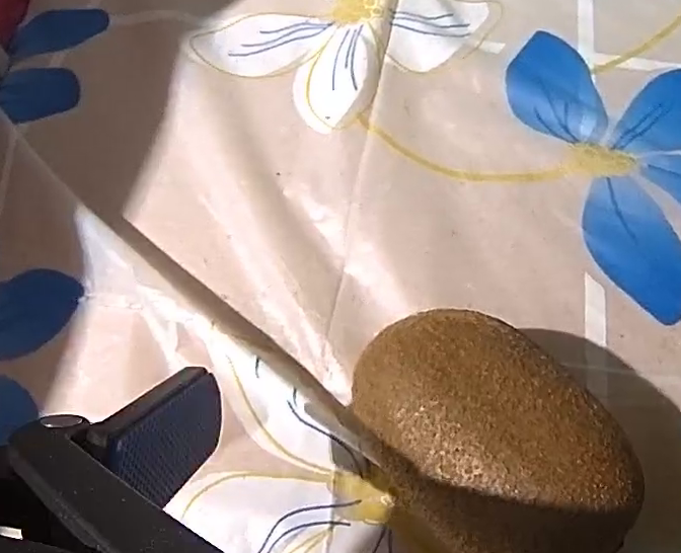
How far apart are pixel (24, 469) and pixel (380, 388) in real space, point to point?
about 85 mm
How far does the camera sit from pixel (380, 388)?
about 159 mm
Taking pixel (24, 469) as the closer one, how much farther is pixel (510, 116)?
about 142 mm
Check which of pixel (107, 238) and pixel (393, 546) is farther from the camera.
pixel (107, 238)
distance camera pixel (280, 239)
about 216 mm
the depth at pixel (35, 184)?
about 236 mm
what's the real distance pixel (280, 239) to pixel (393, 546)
about 92 mm
